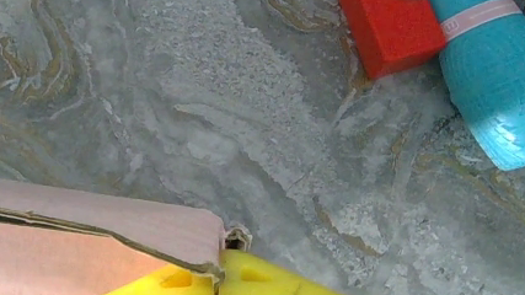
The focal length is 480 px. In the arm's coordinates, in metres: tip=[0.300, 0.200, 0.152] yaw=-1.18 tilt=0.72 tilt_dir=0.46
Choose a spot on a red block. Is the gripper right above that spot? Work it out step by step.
Red block: pixel (396, 30)
Spot straight below the gripper: (232, 253)
Offset right in the picture ~ 0.077 m
Offset up in the picture ~ 0.095 m
Picture right, in the arm's axes = (cos(yaw), sin(yaw)) = (cos(-1.18), sin(-1.18)) = (0.381, -0.925)
Picture up, in the arm's axes = (-sin(yaw), cos(yaw)) = (0.925, 0.381)
Move = offset right * picture right + offset up * picture up = 0.077 * (0.381, -0.925) + 0.095 * (0.925, 0.381) = (0.117, -0.035) m
New position = tip + move = (0.300, 0.200) + (0.117, -0.035) = (0.417, 0.165) m
Length of the move = sqrt(0.117**2 + (-0.035)**2) = 0.122 m
Lined up (within 0.02 m)? 0.122 >= 0.02, so no
